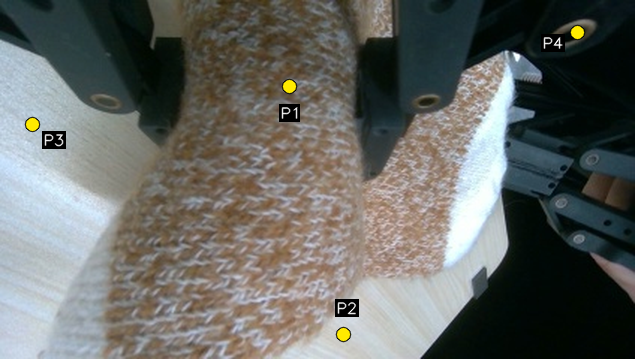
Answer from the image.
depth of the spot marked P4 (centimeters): 5.2
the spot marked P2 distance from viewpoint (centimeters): 22.7
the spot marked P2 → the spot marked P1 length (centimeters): 20.7
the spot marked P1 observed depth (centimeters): 6.5
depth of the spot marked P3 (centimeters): 9.2
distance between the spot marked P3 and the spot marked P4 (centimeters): 13.0
